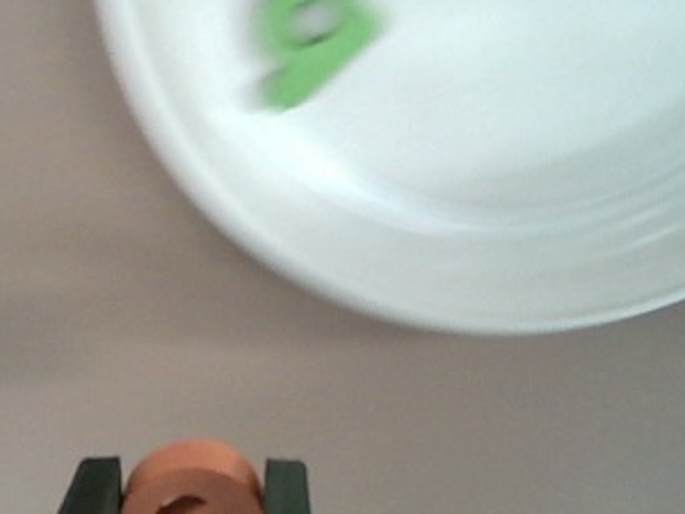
the beige plate at (592, 78) vs pixel (291, 474) nearer = pixel (291, 474)
proximity winner pixel (97, 346) vs pixel (234, 42) = pixel (234, 42)
farther from lens, pixel (496, 487) or pixel (391, 5) = pixel (496, 487)
pixel (144, 254) range from camera (m) = 0.238
pixel (651, 14) distance from lens (m) = 0.217
real distance the beige plate at (592, 78) to pixel (651, 14) (m) = 0.020
